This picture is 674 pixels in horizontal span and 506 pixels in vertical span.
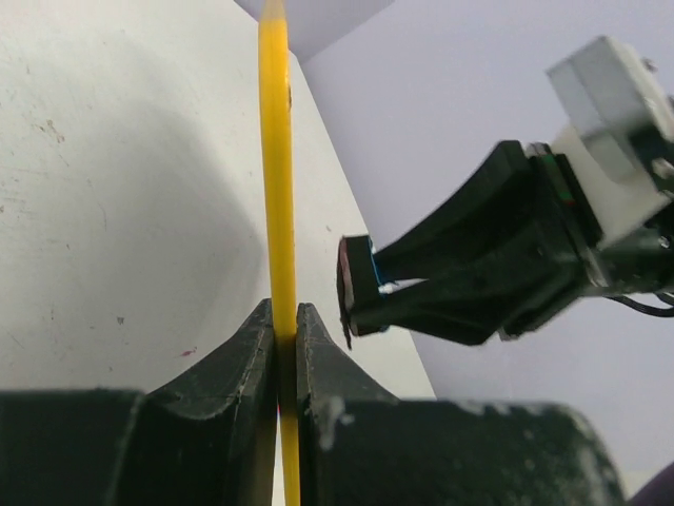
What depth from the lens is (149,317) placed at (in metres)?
0.28

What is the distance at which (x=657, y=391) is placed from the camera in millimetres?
676

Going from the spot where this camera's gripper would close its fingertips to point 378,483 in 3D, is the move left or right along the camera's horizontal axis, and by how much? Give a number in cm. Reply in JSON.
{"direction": "right", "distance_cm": 1.9}

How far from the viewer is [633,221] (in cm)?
19.7

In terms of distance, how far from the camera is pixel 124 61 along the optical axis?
14.72 inches

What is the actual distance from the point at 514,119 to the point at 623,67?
2.064 ft

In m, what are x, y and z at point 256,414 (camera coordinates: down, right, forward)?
(0.030, -0.015, 0.082)

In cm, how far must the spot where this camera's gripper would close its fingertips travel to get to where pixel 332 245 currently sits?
47.5

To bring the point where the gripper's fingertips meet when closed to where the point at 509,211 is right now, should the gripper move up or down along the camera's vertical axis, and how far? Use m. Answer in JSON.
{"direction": "up", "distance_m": 0.041}

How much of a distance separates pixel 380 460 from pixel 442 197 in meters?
0.79

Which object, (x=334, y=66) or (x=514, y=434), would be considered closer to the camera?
(x=514, y=434)

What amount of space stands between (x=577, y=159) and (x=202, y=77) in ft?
1.32

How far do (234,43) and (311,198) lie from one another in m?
0.24

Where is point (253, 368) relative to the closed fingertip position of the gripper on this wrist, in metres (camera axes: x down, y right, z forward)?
(0.004, -0.001, -0.059)

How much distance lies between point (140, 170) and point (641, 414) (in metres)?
0.75

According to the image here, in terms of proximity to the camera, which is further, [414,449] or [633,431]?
[633,431]

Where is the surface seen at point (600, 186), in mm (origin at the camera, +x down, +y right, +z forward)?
(-29, 114, 205)

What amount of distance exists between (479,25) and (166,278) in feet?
2.33

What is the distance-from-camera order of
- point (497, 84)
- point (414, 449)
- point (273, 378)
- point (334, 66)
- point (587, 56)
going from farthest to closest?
1. point (334, 66)
2. point (497, 84)
3. point (587, 56)
4. point (273, 378)
5. point (414, 449)

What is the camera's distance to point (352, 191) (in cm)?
85.8

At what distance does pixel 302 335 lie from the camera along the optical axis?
0.11m

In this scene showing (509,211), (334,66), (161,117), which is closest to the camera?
(509,211)

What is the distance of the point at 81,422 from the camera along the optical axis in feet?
0.10

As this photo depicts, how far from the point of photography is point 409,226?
0.82 m

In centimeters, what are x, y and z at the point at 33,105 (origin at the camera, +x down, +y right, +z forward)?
(-9.1, -18.8, 26.8)

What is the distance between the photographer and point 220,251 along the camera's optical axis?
384mm

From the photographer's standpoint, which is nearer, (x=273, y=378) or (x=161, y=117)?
(x=273, y=378)
